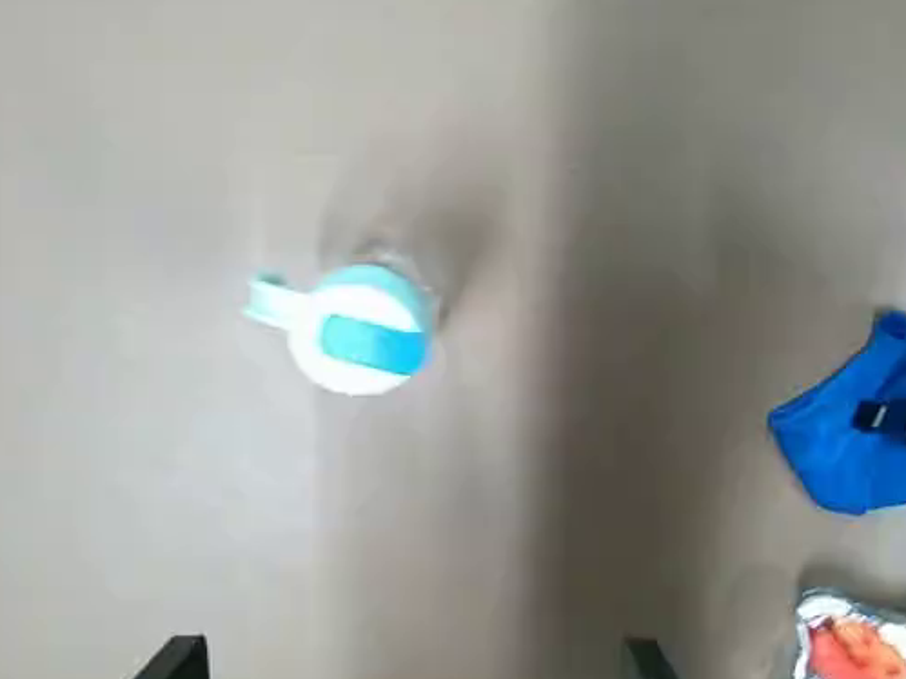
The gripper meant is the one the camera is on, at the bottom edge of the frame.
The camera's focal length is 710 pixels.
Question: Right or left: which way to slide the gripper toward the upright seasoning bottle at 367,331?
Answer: left

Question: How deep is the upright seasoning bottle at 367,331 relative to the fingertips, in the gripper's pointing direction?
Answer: 0.186 meters

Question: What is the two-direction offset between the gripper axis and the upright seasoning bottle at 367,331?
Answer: left by 0.037 meters, up by 0.070 meters

